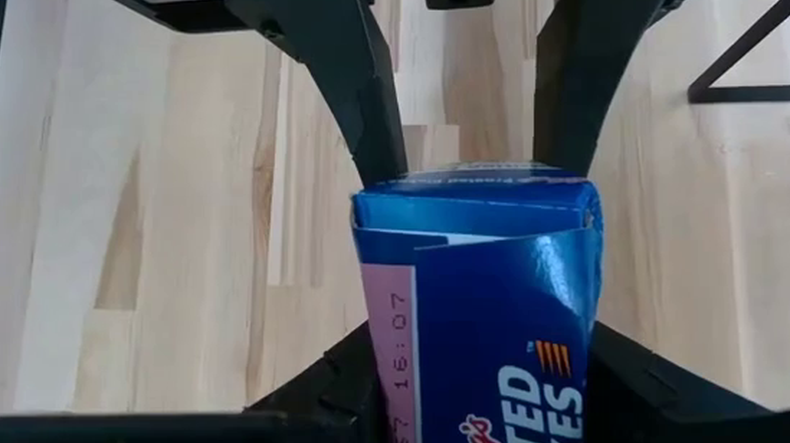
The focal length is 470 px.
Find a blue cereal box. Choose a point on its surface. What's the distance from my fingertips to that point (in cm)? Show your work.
Where the fingertips would meet: at (479, 314), depth ≈ 10.9 cm
Blue cereal box: at (478, 233), depth ≈ 6.4 cm
Forward = object depth − fingertip depth = 6.4 − 10.9 = -4.5 cm
Right of the fingertips ≈ -0.5 cm
Down from the fingertips ≈ -1.9 cm
Total distance = √(forward² + right² + down²) = √((-4.5)² + (-0.5)² + (-1.9)²) = 4.9 cm
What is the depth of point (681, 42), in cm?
32.2
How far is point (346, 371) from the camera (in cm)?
7.0
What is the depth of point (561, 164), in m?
0.11
